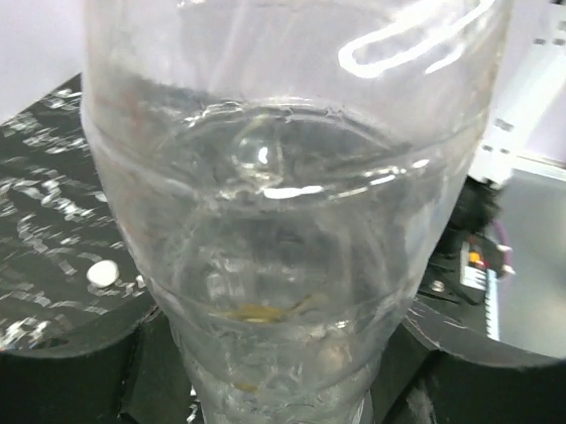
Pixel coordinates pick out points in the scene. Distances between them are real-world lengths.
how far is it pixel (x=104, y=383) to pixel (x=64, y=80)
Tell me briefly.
Straight-line distance, pixel (x=104, y=383) to pixel (x=64, y=80): 944 mm.
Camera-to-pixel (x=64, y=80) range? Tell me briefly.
Along the camera's viewing axis, pixel (x=64, y=80) is 845 mm out.
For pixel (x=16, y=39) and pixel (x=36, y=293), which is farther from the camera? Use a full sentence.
Measured from the camera, the farther of pixel (x=16, y=39) and pixel (x=36, y=293) is pixel (x=16, y=39).
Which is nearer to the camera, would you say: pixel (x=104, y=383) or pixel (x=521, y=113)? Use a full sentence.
Between pixel (x=104, y=383) and pixel (x=521, y=113), the one more in the foreground is pixel (x=104, y=383).
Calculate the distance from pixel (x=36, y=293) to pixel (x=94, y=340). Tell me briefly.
The 3D distance between pixel (x=36, y=293) and pixel (x=94, y=340) comes to 506 mm.
